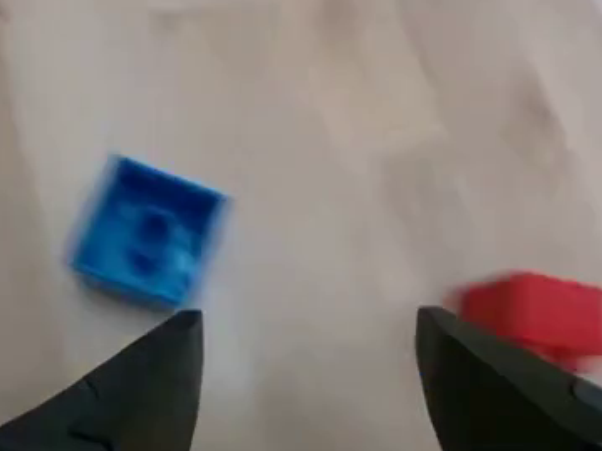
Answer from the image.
Prompt: Going by the photo, to move the blue block located at 141,257 to where the red block located at 544,311 is, would you go right or left?
Response: Right.

Prompt: Would moving the gripper ahead by 2 centimetres carry its fingertips past the blue block located at 141,257? True or false?
Response: False.

